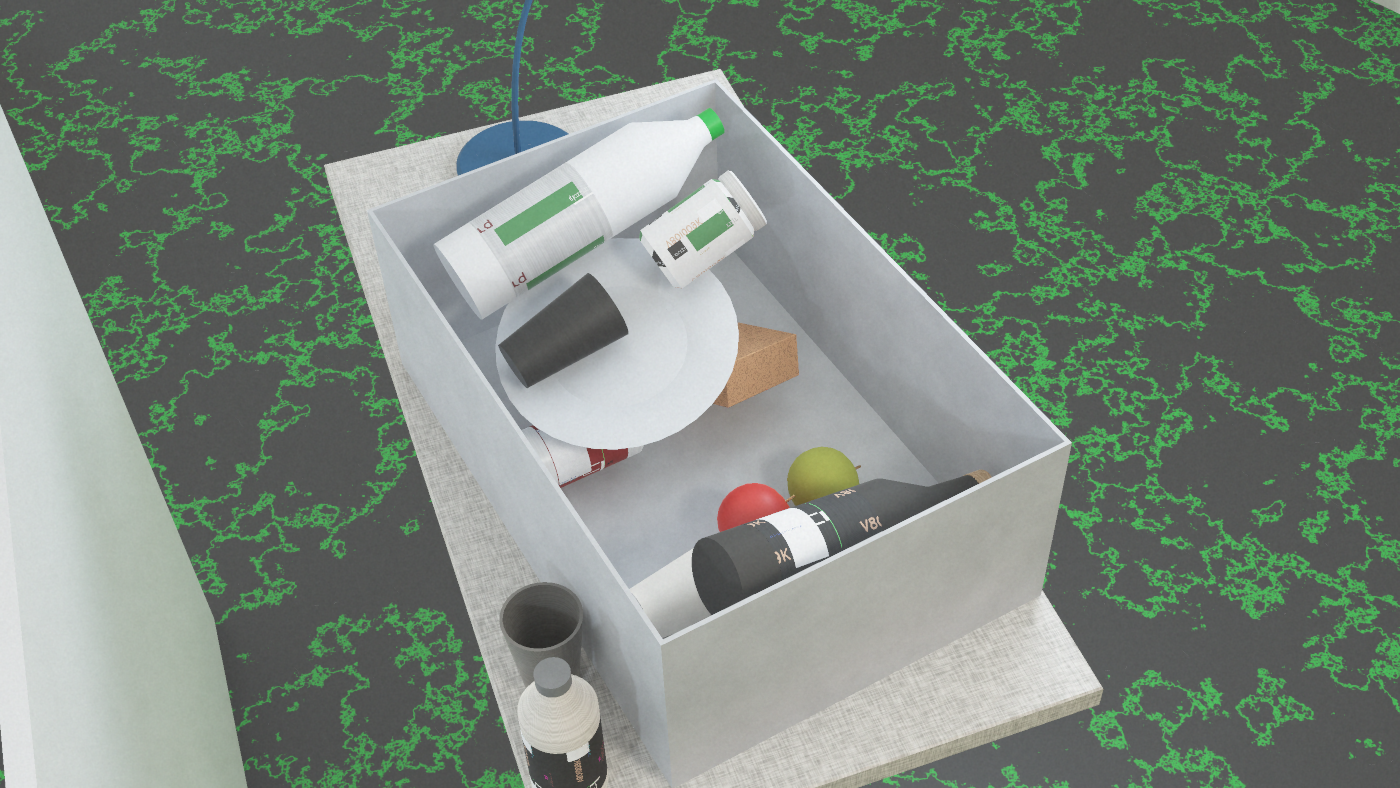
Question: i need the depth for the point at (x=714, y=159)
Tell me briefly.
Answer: Around 6.1 feet.

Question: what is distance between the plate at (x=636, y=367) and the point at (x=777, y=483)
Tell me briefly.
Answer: About 0.6 feet.

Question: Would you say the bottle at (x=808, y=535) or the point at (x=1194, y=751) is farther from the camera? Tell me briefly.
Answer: That's the point at (x=1194, y=751).

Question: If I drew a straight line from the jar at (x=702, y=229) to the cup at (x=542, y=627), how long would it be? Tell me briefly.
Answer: roughly 1.4 feet

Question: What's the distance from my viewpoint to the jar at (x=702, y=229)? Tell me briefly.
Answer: I'd say 5.4 feet.

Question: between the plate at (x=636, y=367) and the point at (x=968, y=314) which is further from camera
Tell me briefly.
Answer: It's the point at (x=968, y=314).

